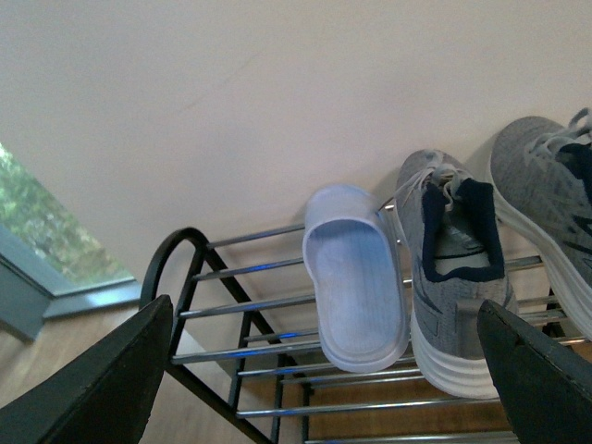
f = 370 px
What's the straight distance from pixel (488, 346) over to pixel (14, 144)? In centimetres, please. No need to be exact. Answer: 57
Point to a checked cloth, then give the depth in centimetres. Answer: Checked cloth not visible
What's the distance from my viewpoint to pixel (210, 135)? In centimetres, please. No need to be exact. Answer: 45
